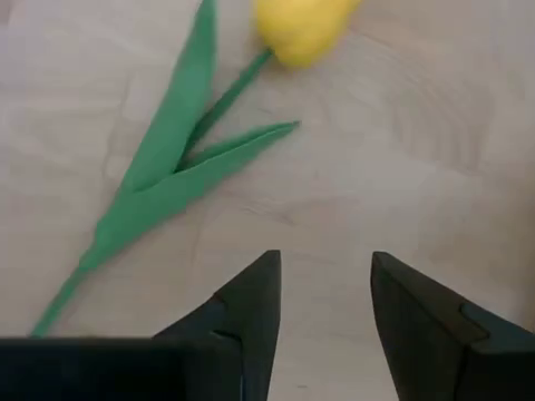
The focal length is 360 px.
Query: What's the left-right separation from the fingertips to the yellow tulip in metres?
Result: Left: 0.008 m
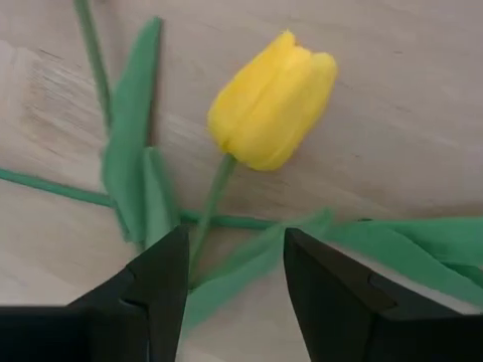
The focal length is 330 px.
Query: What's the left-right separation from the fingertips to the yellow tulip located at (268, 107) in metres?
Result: Right: 0.008 m
